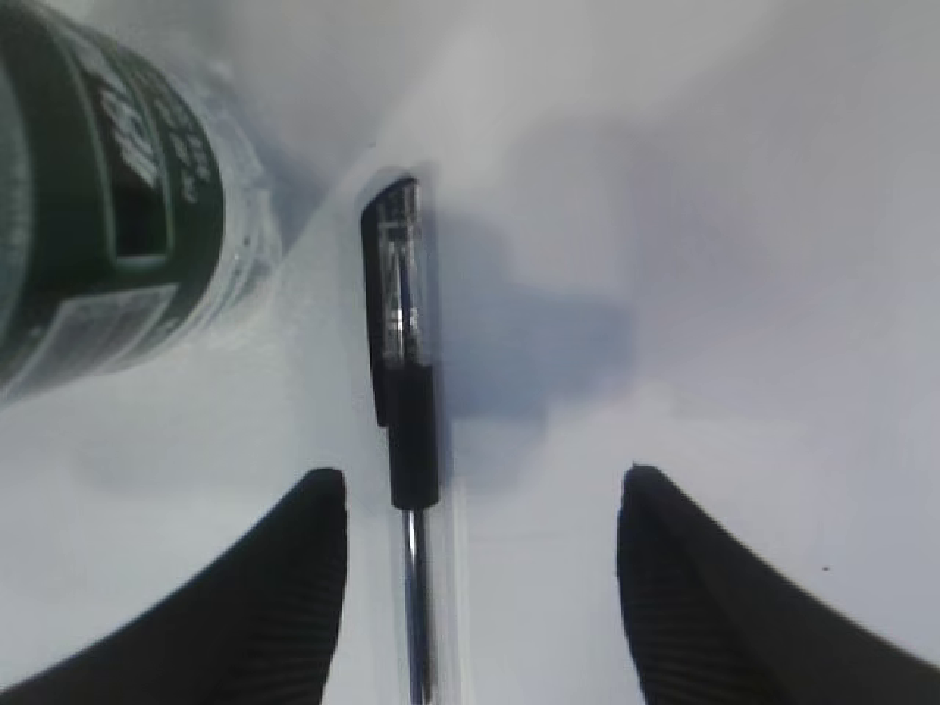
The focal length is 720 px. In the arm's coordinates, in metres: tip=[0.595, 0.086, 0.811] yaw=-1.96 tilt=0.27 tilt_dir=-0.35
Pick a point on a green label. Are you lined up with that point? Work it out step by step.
Green label: at (103, 221)
Where the gripper would land: (483, 452)
Error right in the picture ≈ -0.043 m
Error up in the picture ≈ 0.047 m
Picture right, in the arm's axes = (cos(yaw), sin(yaw)) = (cos(-1.96), sin(-1.96)) = (-0.379, -0.925)
Picture up, in the arm's axes = (-sin(yaw), cos(yaw)) = (0.925, -0.379)
Move = error right × picture right + error up × picture up = -0.043 × (-0.379, -0.925) + 0.047 × (0.925, -0.379) = (0.060, 0.022) m
Goal = tip + move = (0.595, 0.086) + (0.060, 0.022) = (0.655, 0.108) m
Distance to move = √(0.060² + 0.022²) = 0.064 m
Lined up (within 0.02 m)? 0.064 ≥ 0.02, so no
